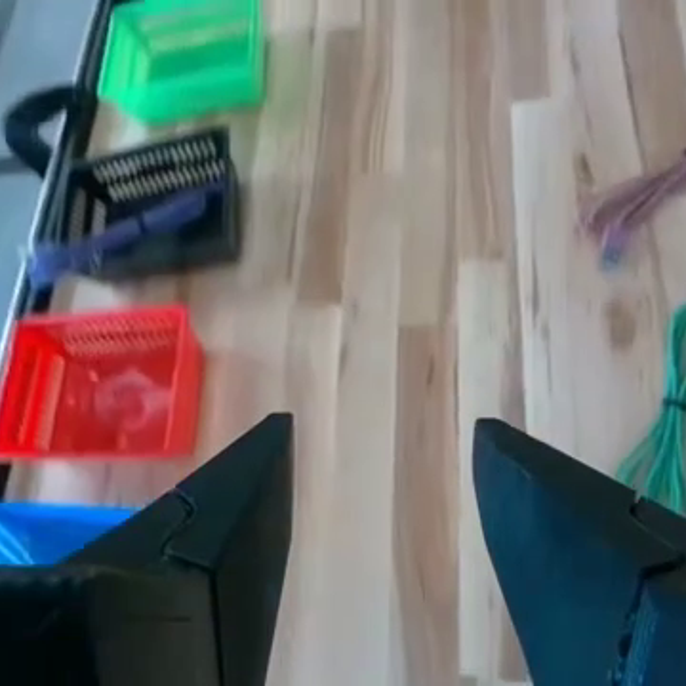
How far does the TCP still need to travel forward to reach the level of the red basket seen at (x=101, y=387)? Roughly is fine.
37 centimeters
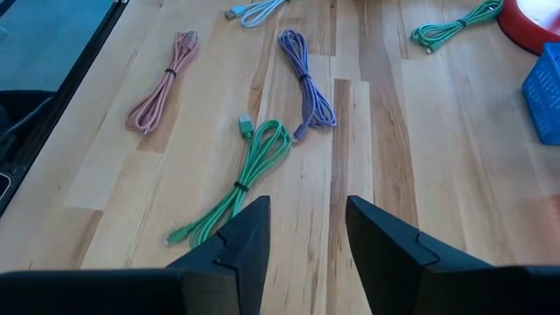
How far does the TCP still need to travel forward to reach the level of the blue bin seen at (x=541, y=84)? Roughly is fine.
24 centimeters
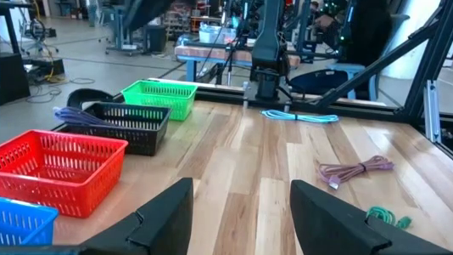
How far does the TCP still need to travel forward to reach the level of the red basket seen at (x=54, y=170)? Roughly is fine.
27 centimeters
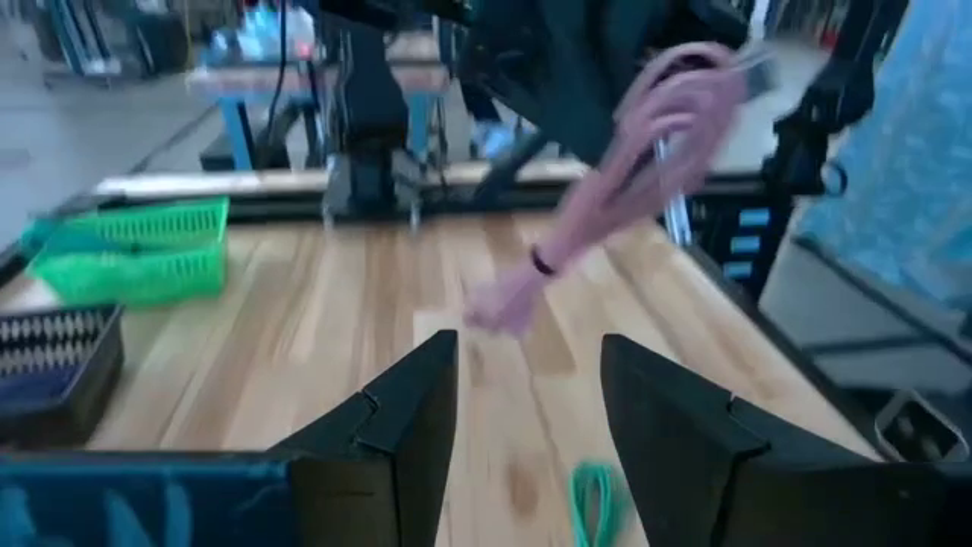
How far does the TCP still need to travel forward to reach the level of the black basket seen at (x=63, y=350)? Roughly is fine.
24 centimeters
